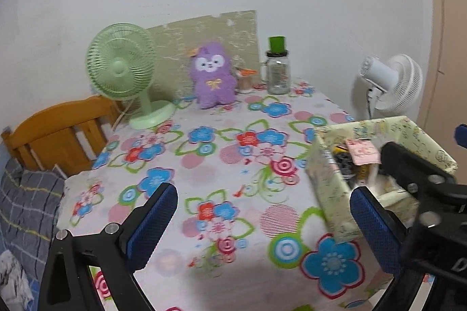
Is the purple plush toy at pixel <213, 78> small enough across to fit a 5.1cm opening? (yes/no)
Answer:
no
Which is more close to camera, the small orange-topped container at pixel <246, 78> or the basket at pixel <325, 187>?
Answer:
The basket.
Which is nearest the camera out of the green lid at pixel <277, 44> and the green desk fan at pixel <123, 68>?
Answer:
Closer: the green desk fan
